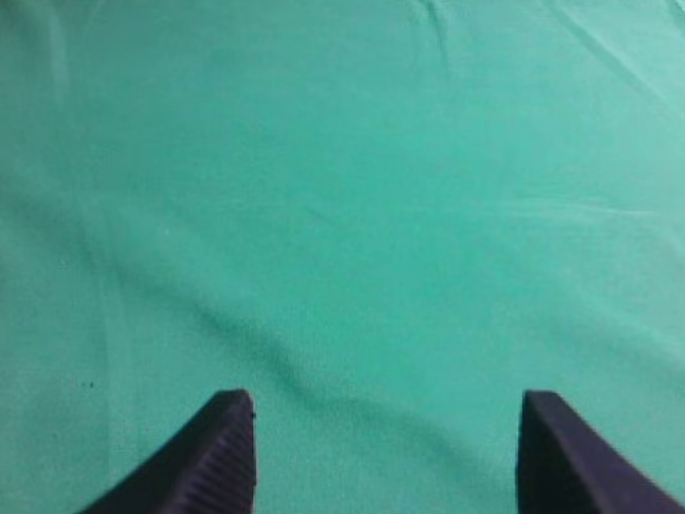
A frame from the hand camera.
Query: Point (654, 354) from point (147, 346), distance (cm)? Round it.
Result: 19 cm
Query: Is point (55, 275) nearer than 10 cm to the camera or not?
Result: no
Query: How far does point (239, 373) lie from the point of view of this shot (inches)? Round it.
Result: 10 in
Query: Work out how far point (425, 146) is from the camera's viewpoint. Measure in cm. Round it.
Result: 38 cm
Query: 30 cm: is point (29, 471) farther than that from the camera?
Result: no
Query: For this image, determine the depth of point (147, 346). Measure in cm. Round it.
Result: 27 cm
